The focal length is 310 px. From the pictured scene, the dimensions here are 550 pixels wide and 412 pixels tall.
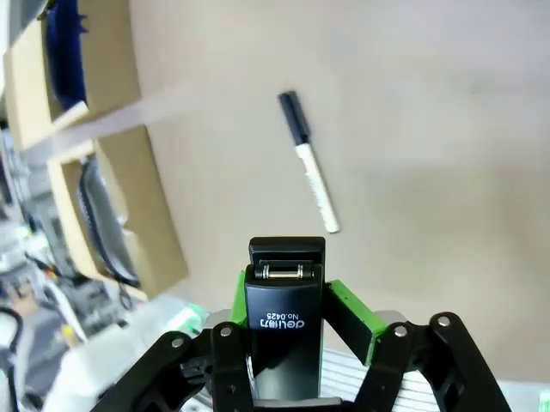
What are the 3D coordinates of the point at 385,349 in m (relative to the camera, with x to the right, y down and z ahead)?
(0.035, 0.044, 0.089)

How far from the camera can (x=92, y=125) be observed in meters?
0.503

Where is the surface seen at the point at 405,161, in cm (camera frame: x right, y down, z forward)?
(10.5, -4.1, 23.6)

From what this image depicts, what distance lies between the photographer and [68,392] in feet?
1.651

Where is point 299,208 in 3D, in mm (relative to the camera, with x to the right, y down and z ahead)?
(24, -4, 312)

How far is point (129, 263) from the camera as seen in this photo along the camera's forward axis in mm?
449

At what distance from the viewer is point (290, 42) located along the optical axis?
0.252 meters

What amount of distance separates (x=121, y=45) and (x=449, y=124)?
40.9cm

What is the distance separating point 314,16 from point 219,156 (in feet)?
0.607

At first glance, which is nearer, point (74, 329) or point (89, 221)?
point (89, 221)

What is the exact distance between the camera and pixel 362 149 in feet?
0.833

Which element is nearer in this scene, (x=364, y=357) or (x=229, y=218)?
(x=364, y=357)

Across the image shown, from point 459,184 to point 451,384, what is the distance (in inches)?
7.09

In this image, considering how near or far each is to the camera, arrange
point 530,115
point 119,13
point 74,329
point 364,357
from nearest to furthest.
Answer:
point 364,357 < point 530,115 < point 119,13 < point 74,329

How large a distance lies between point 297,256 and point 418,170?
16.5cm

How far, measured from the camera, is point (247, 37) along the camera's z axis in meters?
0.273

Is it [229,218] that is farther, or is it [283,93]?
[229,218]

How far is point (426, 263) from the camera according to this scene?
255mm

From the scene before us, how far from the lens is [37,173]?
1.948 m

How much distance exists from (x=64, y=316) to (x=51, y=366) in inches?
26.84

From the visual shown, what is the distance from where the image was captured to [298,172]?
0.298 metres

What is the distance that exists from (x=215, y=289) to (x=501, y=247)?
1.235 ft

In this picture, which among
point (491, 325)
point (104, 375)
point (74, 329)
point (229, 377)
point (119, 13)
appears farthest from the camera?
point (74, 329)
